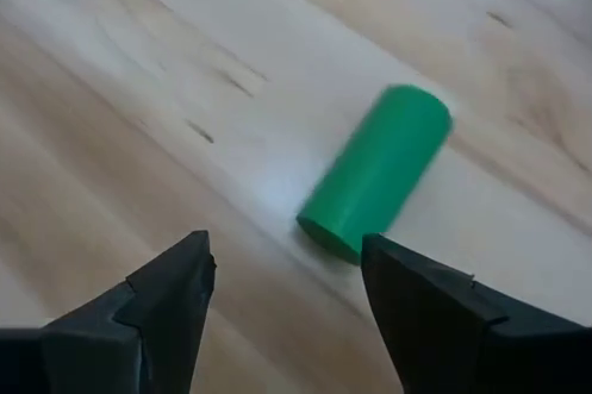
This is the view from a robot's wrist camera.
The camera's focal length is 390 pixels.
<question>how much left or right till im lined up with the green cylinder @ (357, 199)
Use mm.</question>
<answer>Right 24 millimetres</answer>
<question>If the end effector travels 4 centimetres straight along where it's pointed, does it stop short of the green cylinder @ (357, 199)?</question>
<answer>Nope</answer>
